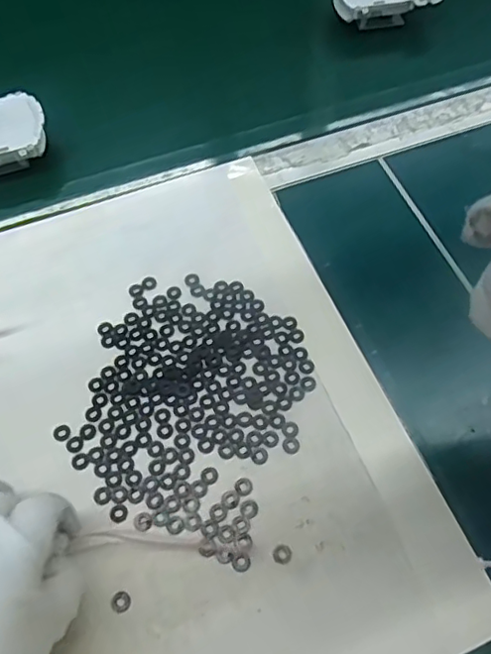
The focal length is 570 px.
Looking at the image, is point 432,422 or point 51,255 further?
point 51,255

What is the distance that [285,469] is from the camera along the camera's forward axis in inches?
14.02

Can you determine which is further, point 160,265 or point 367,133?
point 367,133

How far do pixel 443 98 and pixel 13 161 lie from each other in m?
0.378

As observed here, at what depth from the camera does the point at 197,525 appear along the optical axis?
341 millimetres

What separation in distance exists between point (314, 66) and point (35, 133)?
2.116 feet

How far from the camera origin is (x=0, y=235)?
1.450 ft

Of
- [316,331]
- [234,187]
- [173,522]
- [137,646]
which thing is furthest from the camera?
[234,187]

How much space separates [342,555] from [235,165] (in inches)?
11.84

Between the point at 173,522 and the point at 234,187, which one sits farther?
the point at 234,187

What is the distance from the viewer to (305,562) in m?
0.328

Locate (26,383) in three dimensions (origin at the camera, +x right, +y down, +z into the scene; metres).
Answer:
(-0.148, 0.038, 0.386)

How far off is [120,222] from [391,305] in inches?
8.47

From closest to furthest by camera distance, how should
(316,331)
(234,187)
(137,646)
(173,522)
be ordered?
1. (137,646)
2. (173,522)
3. (316,331)
4. (234,187)

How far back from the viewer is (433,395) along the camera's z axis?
0.377 metres

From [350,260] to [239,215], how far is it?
94 mm

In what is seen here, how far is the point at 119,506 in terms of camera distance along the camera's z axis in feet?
1.140

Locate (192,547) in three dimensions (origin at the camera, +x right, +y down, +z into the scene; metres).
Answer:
(-0.031, 0.129, 0.335)

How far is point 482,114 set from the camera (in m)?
0.495

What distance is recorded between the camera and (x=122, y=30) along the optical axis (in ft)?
3.119

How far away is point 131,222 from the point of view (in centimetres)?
44.2

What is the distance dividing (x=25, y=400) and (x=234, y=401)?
139 millimetres

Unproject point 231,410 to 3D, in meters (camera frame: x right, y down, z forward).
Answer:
(-0.009, 0.055, 0.374)
